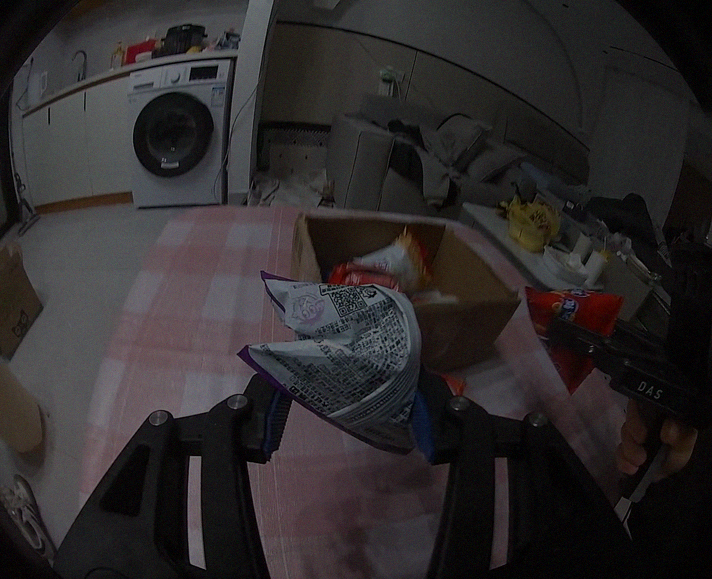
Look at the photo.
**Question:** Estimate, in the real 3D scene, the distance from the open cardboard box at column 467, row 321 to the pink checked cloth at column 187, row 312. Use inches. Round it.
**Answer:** About 14 in

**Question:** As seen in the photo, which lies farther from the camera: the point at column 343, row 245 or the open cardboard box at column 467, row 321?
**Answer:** The point at column 343, row 245

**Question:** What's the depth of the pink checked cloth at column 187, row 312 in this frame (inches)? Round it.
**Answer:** About 13 in

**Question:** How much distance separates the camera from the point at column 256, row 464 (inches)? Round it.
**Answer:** About 8 in

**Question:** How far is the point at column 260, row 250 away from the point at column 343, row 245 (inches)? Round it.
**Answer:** About 8 in

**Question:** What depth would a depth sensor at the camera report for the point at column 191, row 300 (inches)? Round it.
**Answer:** About 14 in

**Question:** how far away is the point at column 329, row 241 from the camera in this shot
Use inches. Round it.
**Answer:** About 14 in

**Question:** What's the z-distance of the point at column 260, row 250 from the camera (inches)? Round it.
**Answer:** About 19 in

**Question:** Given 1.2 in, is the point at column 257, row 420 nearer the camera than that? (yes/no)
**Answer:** No

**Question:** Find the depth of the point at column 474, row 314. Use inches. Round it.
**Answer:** About 11 in

